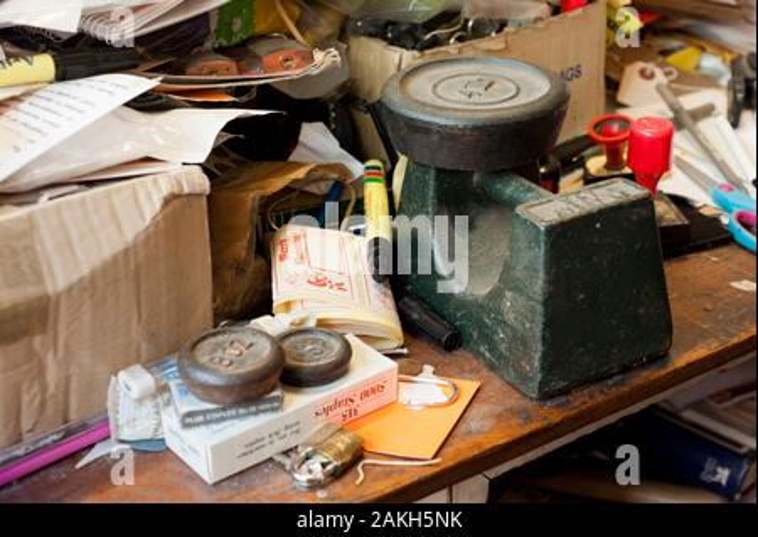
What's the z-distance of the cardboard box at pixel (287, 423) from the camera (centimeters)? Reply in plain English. Approximately 88.9 cm.
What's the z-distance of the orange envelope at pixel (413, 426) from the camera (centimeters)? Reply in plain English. Approximately 92.2 cm.
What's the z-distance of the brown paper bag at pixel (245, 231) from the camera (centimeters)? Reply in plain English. Approximately 98.6 cm.
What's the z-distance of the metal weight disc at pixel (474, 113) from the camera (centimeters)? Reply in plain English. Approximately 93.0 cm.
